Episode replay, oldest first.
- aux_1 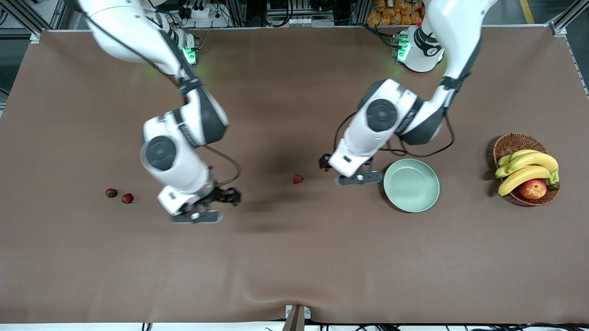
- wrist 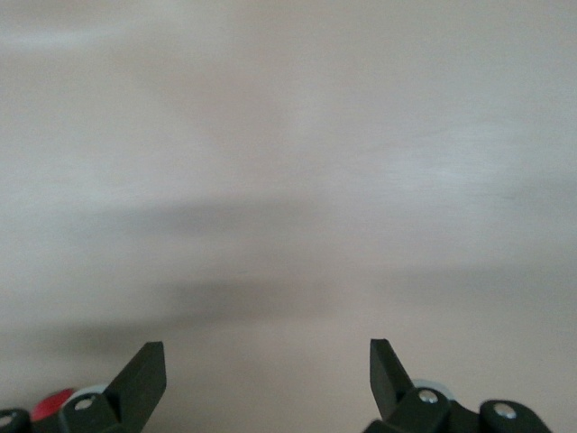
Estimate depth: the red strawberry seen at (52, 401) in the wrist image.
33.8 centimeters.
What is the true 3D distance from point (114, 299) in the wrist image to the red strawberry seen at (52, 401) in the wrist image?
11.8 centimeters.
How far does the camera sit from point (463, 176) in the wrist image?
30.6 centimeters.
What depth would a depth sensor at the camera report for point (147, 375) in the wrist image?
13.1 centimeters.
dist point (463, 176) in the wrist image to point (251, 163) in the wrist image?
19.0 centimeters.
